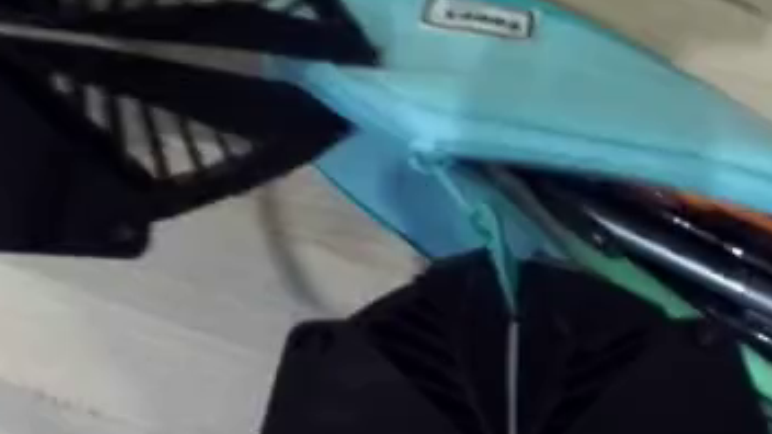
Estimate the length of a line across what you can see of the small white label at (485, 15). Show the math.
Actual size ≈ 3.2 cm
Edges: (422, 7), (533, 22)
Apparent size = √((533 − 422)² + (22 − 7)²) = 112 px
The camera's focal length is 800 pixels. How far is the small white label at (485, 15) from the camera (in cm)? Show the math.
Distance = focal length × actual size / apparent size = 800 × 3.2 / 112 = 22.9 cm
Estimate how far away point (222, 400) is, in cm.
30.4
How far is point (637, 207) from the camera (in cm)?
24.9
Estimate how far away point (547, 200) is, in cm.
23.8
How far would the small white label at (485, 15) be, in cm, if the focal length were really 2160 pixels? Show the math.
Distance = focal length × actual size / apparent size = 2160 × 3.2 / 112 = 61.7 cm
